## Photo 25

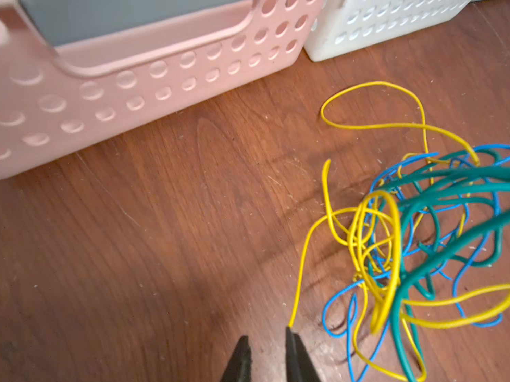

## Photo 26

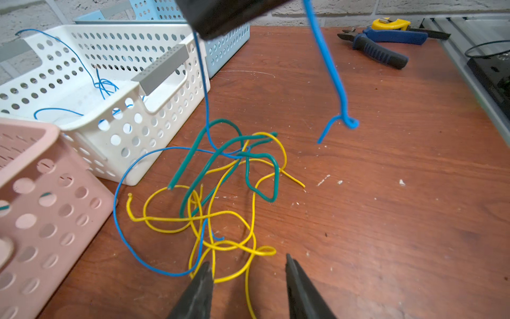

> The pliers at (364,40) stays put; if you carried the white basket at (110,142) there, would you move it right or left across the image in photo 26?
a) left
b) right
b
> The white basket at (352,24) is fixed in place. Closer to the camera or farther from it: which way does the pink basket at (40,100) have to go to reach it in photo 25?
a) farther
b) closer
a
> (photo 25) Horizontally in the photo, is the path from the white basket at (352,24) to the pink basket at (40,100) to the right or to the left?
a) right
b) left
b
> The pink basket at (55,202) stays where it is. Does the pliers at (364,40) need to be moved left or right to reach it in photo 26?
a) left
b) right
a
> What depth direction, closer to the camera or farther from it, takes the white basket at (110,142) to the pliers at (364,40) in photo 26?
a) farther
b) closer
a
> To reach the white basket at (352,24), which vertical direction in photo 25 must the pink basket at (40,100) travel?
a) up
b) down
a
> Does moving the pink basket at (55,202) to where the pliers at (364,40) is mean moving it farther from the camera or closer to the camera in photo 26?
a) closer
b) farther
b
